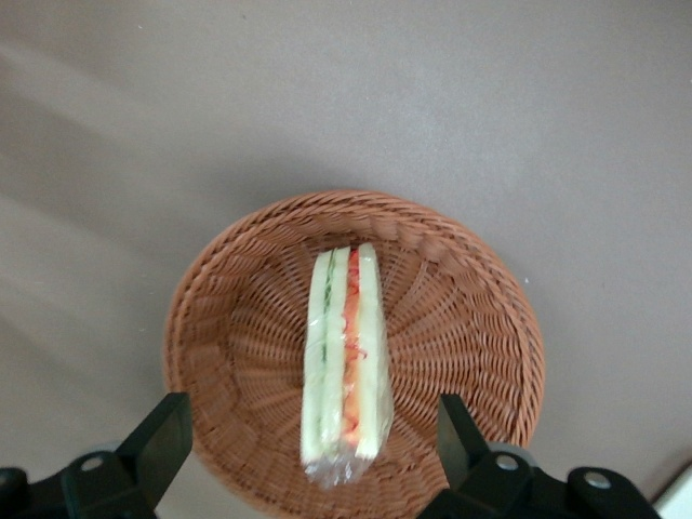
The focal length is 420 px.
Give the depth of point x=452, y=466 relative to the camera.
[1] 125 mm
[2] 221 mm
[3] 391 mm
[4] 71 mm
[1]
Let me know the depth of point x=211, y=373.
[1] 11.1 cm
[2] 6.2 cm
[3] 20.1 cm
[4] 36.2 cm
[4]
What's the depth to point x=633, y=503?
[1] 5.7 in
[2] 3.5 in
[2]
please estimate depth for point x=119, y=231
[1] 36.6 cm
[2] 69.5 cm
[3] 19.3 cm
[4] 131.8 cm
[1]
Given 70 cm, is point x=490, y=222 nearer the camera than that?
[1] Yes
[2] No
[1]
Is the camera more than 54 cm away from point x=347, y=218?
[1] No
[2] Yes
[1]
